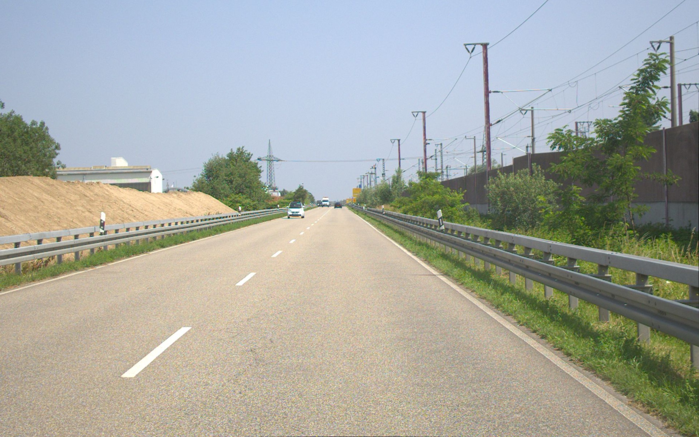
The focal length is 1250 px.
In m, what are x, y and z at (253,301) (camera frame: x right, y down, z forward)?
(-1.41, 1.31, 18.79)

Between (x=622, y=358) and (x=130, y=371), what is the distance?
173 inches

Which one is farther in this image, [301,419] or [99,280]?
[99,280]

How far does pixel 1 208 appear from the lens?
37.1 meters

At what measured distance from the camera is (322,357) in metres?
12.3

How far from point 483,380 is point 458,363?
109cm

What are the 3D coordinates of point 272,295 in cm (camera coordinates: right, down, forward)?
(-120, 128, 1989)

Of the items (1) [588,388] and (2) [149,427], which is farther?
(1) [588,388]

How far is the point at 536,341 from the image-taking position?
535 inches

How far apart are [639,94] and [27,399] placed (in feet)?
70.2

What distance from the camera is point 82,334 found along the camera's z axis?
14152 mm

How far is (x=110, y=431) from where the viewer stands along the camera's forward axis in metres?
8.30

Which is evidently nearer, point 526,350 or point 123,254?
point 526,350

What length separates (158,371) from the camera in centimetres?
1118

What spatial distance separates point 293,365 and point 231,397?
6.51ft

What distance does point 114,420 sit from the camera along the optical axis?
8708 mm

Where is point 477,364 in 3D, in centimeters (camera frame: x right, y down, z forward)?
(122, 140, 1170)

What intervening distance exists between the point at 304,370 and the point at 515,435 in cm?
342

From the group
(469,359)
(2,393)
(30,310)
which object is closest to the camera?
(2,393)

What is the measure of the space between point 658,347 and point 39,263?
18.2 meters

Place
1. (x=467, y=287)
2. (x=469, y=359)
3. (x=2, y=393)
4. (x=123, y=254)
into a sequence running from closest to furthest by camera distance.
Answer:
(x=2, y=393), (x=469, y=359), (x=467, y=287), (x=123, y=254)

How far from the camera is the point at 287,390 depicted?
1005cm

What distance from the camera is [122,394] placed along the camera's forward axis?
984 cm
